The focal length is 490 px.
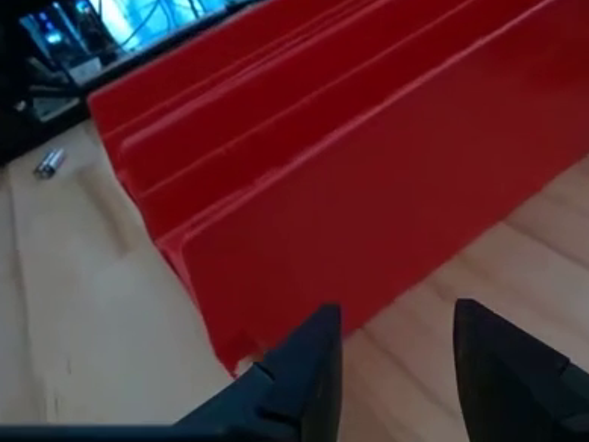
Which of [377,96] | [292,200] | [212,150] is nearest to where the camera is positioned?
[292,200]

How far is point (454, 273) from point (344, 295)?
61 millimetres

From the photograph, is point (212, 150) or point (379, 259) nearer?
point (379, 259)

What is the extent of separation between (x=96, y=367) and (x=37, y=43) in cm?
70.0

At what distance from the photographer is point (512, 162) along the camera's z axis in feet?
0.779

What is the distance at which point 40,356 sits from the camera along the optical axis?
0.313 m

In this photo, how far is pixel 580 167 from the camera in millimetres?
259

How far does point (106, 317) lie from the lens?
12.48 inches

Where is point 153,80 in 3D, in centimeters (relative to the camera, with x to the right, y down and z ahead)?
(-9.1, -9.1, 33.4)

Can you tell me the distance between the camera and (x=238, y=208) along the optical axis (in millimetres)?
170

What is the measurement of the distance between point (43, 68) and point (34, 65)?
0.039 ft

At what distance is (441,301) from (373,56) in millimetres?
146

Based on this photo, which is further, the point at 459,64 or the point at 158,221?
the point at 158,221

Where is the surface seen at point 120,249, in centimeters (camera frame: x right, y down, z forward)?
(-12.6, 2.1, 37.2)

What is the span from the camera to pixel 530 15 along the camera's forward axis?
20.0 centimetres

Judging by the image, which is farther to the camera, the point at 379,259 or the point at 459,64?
the point at 379,259

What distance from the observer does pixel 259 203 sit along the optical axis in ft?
0.569

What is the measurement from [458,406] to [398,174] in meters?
0.096

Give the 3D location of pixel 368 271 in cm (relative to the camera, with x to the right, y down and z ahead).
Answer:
(3.4, 2.3, 21.9)

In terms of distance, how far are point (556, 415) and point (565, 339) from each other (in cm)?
15.6

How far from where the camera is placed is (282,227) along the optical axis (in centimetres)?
18.3

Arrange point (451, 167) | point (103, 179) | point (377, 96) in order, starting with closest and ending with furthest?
point (451, 167) < point (377, 96) < point (103, 179)

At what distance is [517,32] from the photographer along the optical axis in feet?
0.657
